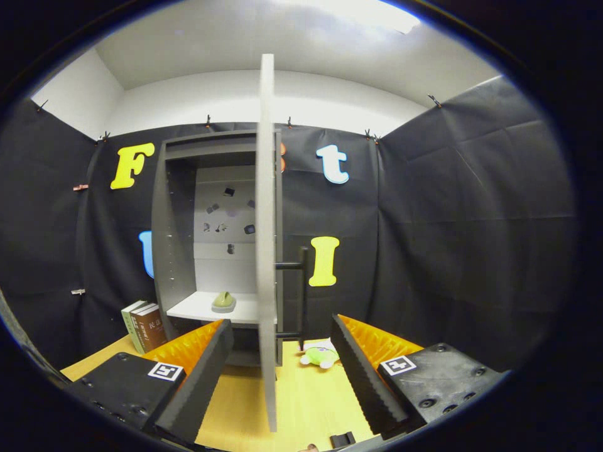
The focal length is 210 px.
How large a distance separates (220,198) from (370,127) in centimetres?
131.4

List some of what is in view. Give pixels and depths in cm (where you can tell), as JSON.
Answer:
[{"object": "tabletop", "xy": [306, 402]}, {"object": "green plush toy", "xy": [320, 355], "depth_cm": 65.7}]

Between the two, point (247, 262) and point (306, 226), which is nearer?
point (247, 262)

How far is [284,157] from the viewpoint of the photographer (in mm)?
1124

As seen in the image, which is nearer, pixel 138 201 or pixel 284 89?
pixel 138 201

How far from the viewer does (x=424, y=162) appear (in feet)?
3.25

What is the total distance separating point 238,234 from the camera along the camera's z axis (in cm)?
80.5

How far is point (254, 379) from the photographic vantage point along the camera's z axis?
513mm

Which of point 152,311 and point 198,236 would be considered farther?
point 198,236

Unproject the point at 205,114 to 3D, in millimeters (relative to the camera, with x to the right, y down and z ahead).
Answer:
(-610, -869, 1073)

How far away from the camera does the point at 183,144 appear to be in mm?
539

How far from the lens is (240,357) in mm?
531

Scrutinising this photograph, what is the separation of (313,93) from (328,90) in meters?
0.17

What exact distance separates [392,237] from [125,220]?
1598mm

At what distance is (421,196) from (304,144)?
77.8 centimetres

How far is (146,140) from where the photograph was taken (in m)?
0.88

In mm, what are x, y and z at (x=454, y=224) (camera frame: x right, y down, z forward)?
(771, -19, 823)

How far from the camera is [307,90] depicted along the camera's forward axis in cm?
130.4
